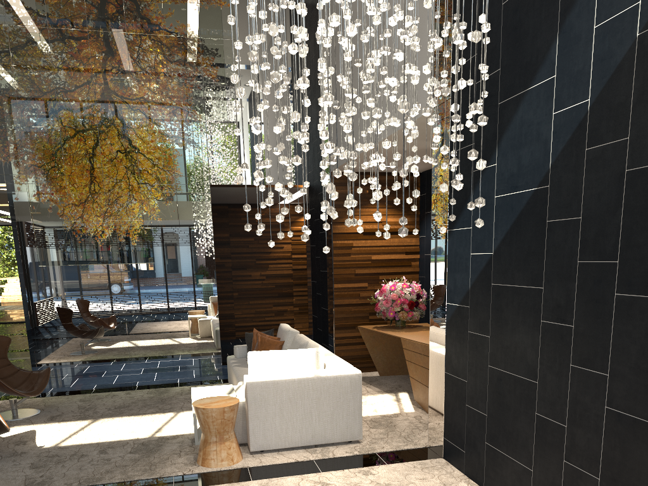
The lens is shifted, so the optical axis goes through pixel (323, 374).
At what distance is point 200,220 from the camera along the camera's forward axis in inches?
329

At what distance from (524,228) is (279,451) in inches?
108

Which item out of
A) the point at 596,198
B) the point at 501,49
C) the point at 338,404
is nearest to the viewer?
the point at 596,198

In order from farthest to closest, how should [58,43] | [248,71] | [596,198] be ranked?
[248,71]
[58,43]
[596,198]

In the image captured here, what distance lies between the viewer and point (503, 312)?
11.6 feet

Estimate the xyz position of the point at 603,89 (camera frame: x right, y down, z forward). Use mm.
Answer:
(1321, -1345, 2580)

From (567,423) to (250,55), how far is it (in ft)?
7.94

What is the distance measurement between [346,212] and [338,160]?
774 mm

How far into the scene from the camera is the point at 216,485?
415 cm

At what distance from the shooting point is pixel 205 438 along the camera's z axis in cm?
452

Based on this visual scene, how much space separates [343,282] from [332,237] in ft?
2.07

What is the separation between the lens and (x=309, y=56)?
26.1 feet

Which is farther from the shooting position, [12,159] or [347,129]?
[12,159]

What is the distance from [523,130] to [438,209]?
117cm

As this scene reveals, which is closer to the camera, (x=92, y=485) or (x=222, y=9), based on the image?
(x=92, y=485)

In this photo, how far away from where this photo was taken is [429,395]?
15.6 ft

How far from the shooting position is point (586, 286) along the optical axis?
2790mm

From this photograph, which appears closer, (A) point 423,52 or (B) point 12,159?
(A) point 423,52

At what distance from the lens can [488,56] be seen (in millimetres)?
3492

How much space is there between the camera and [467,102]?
378 cm

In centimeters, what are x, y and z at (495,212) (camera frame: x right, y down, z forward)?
(111, -105, 355)

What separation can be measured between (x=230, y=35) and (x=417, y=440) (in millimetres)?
5835

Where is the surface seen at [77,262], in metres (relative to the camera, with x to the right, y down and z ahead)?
(-3.26, -1.47, 7.21)
